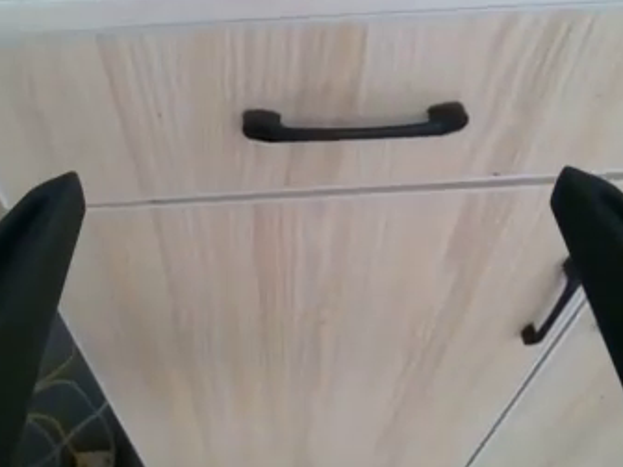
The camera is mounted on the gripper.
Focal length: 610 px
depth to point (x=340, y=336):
59.8 centimeters
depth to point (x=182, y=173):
39.9 centimeters
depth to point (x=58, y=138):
35.4 centimeters
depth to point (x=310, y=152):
40.1 centimeters
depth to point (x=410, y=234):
48.9 centimeters
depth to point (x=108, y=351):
55.9 centimeters
